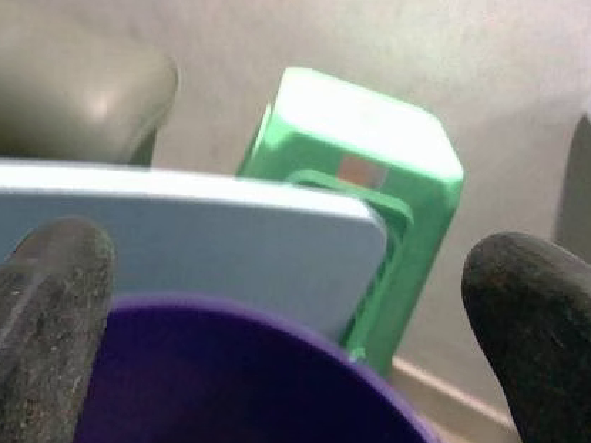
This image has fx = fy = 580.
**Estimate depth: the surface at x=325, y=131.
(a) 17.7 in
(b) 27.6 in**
b

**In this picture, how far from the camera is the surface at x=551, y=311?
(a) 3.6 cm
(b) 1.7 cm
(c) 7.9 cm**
c

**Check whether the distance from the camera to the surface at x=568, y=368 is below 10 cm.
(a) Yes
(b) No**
a

